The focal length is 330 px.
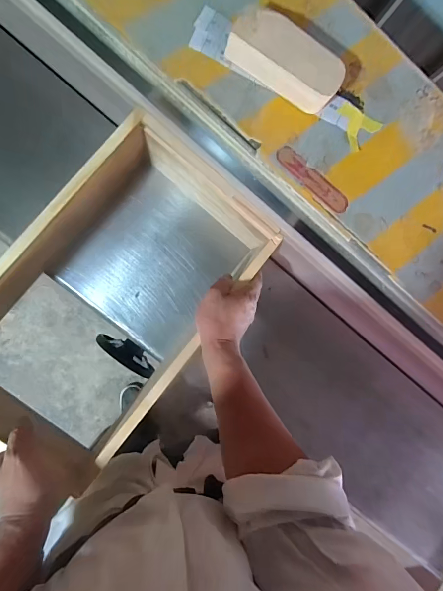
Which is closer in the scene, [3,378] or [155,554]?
[155,554]

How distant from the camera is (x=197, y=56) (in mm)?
355

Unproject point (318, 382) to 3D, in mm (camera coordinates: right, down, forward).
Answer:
(174, 156, 605)

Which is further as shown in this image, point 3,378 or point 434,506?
point 3,378

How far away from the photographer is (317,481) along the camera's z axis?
308 millimetres

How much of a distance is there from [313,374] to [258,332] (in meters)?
0.124

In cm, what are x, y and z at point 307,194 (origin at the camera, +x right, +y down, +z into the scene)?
(9.5, -11.2, 37.5)

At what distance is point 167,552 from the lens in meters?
0.283

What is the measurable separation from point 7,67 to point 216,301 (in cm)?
52.1

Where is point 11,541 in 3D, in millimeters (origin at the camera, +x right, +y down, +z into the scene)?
(-219, 256, 338)

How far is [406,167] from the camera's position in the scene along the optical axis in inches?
15.96

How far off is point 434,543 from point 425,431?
0.671 feet

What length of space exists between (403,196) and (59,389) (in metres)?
1.307

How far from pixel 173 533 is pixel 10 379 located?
3.898ft

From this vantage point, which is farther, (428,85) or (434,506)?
(434,506)

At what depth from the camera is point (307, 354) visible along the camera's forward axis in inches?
23.86

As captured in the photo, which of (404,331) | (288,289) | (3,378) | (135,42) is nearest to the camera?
(135,42)

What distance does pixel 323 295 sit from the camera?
1.878 ft

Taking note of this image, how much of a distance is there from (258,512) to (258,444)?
0.200 feet

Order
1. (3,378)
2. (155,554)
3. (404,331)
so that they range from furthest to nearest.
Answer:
(3,378) → (404,331) → (155,554)

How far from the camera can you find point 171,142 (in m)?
0.444

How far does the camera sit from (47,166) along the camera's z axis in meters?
0.600

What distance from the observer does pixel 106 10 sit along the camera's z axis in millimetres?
340
